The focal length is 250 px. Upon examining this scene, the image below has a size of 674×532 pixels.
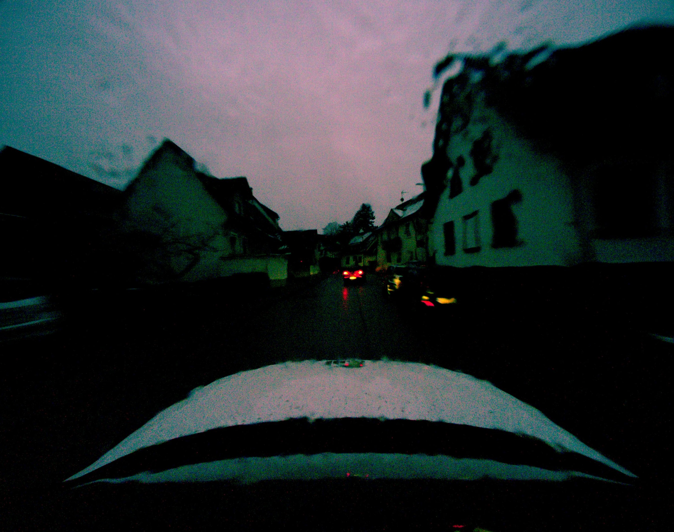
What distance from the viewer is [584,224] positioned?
20.1ft

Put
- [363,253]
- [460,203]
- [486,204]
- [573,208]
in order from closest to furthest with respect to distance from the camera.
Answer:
[573,208] → [486,204] → [460,203] → [363,253]

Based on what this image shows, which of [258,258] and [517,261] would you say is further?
[258,258]

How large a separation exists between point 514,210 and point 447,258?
5.70m

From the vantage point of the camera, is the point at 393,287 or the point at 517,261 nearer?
the point at 517,261

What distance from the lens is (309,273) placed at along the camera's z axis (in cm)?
3275

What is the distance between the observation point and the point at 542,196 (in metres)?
6.87

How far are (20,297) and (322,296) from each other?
9543 mm

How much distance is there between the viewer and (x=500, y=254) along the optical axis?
8820mm

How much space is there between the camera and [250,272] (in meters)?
15.6

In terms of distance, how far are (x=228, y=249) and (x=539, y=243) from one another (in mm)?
16391

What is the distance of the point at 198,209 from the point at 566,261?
18.2 meters

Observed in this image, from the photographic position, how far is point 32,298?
14.0 ft

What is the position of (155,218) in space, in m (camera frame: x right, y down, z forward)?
(-11.92, -2.89, 16.15)

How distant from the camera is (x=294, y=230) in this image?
30.7m

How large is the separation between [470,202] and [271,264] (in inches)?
458

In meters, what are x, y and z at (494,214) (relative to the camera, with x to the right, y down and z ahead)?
(5.51, -1.79, 9.11)

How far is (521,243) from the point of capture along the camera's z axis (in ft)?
25.6

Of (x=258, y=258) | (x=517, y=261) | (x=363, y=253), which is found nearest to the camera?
(x=517, y=261)

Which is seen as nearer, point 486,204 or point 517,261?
point 517,261

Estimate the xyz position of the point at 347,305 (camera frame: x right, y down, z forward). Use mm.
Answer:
(201, 1551, 9737)

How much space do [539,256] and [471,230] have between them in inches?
157

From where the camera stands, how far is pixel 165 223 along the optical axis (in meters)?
16.2
